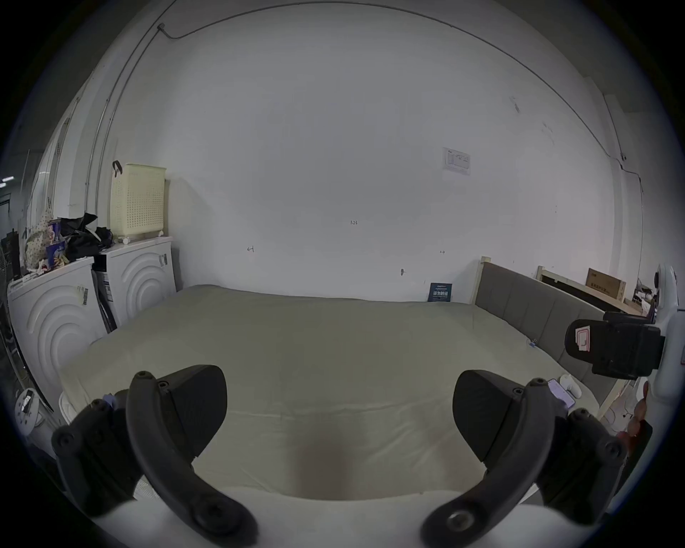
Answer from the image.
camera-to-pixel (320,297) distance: 47.4 in
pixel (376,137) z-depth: 41.0 in
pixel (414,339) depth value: 31.5 in
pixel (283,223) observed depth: 45.5 in
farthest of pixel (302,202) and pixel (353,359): Pixel (302,202)
